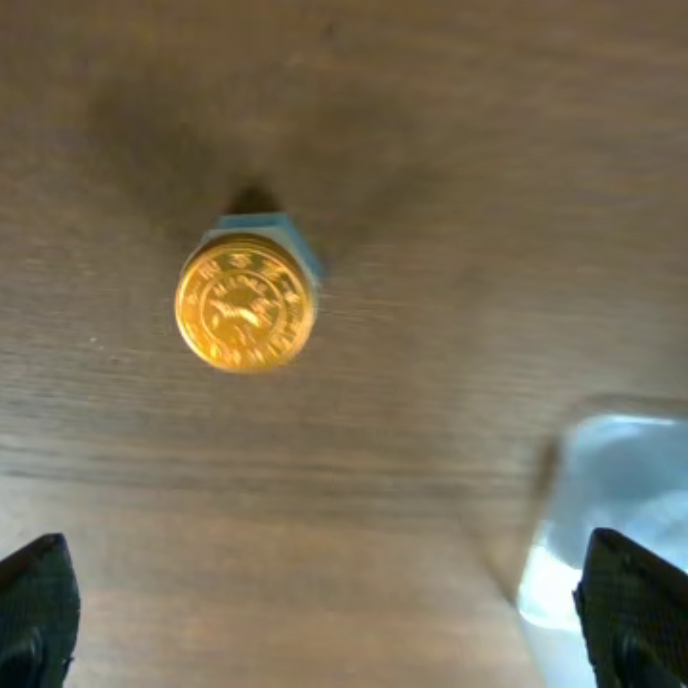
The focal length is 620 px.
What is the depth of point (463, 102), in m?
0.20
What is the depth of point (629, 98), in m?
0.20
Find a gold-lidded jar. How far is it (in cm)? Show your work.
Location: (249, 276)
Opposite edges: (176, 292), (318, 292)
Size in the image = 318 - 176 = 142 px
True size ≈ 3.9 cm
Distance = focal length * true size / size in the image = 620 * 3.9 / 142 = 17.0 cm
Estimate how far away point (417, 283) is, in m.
0.22
